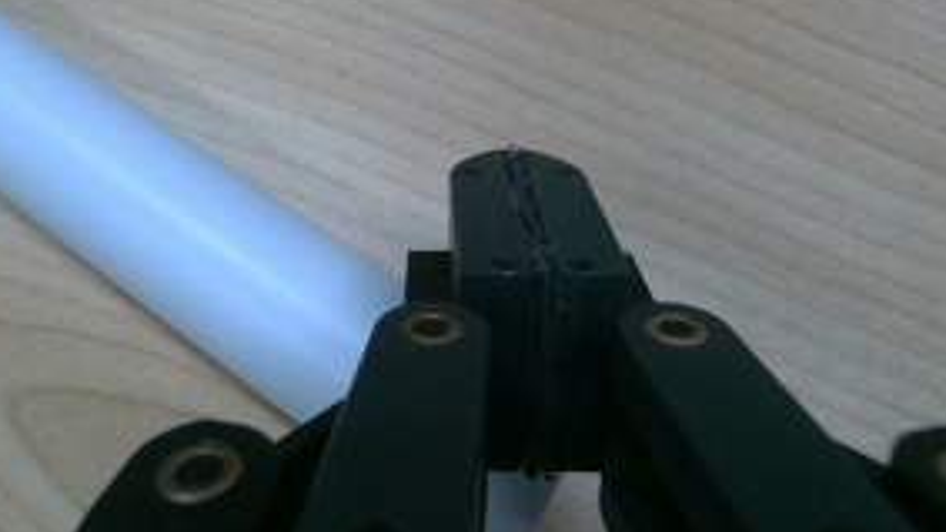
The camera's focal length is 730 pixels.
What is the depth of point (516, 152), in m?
0.108
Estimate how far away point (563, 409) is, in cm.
7.8
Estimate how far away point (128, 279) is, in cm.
12.1
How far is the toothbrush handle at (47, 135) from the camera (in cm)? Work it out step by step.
Real span ≈ 2.5 cm
Edges: (7, 195), (89, 76)
Span in the image = sqrt((89 - 7)^2 + (195 - 76)^2) = 145 px
Depth = focal length * real span / span in the image = 730 * 2.5 / 145 = 12.6 cm
